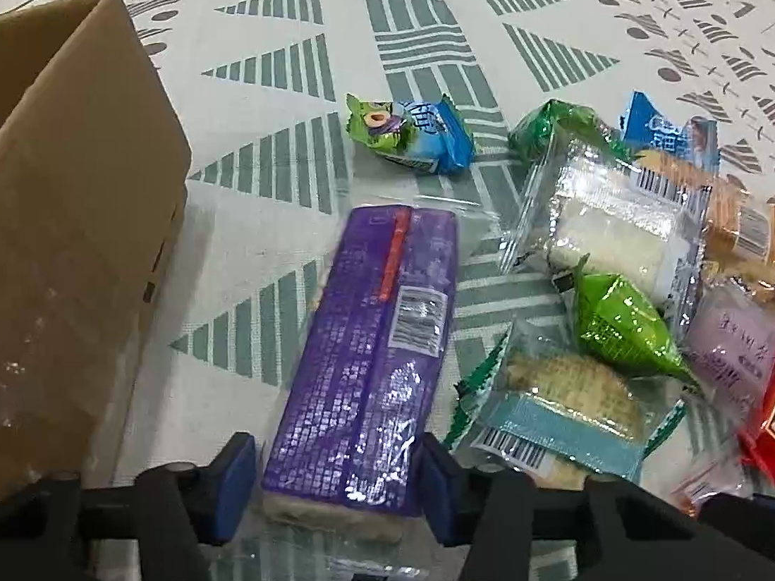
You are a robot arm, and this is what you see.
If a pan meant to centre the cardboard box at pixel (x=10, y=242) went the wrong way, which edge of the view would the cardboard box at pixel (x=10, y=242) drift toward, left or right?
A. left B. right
A. left
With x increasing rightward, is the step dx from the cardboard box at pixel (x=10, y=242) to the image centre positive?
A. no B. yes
B. yes
